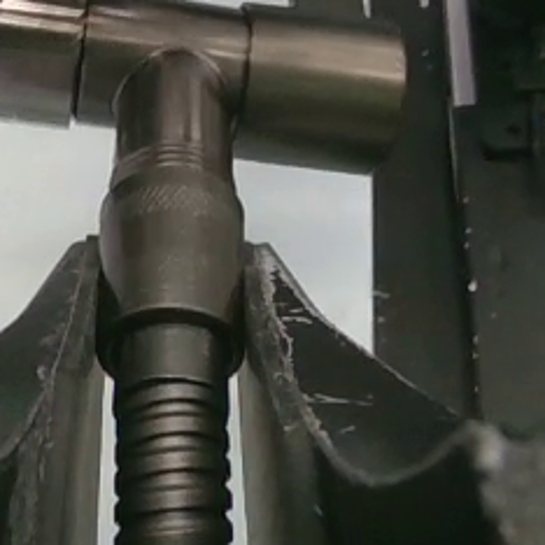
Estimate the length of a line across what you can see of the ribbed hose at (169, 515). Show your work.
True span ≈ 1.4 cm
Edge pixels: (117, 515), (227, 515)
Span in pixels = 227 − 117 = 110 px
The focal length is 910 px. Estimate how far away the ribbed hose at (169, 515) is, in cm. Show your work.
Depth = focal length × true span ÷ span in pixels = 910 × 1.4 ÷ 110 = 11.6 cm
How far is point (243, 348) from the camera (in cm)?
12.9
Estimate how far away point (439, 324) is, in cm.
38.8
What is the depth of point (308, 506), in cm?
6.2
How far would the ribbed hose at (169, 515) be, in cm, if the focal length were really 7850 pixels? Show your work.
Depth = focal length × true span ÷ span in pixels = 7850 × 1.4 ÷ 110 = 99.9 cm
